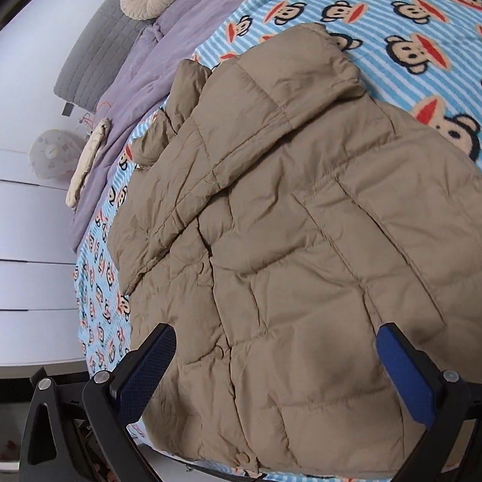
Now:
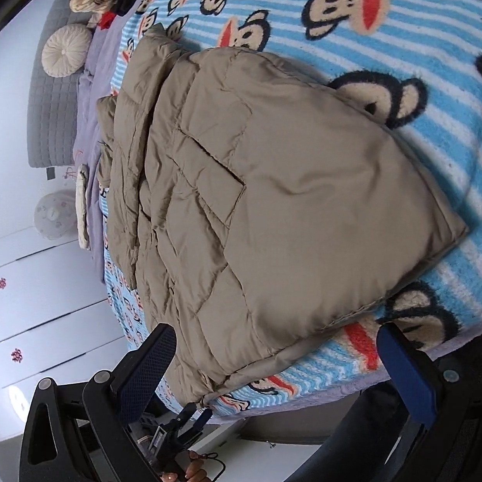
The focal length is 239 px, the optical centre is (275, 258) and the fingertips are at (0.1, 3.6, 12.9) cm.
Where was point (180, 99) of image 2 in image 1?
[355, 147]
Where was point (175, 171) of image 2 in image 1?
[312, 229]
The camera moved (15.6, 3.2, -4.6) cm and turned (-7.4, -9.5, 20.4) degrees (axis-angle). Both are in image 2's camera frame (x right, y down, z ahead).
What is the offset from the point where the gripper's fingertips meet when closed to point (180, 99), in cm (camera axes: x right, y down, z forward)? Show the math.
Match in image 1: (355, 147)
Lens distortion: too large to triangulate
Depth by eye ≈ 19.8 cm
Right of the camera ≈ -10.1 cm
Down from the camera ≈ -16.8 cm
Offset = (right, down, depth) - fingertips = (-10.1, -16.8, 19.8) - (0.1, 3.6, 12.9) = (-10.2, -20.4, 6.9) cm
Between the fingers? no
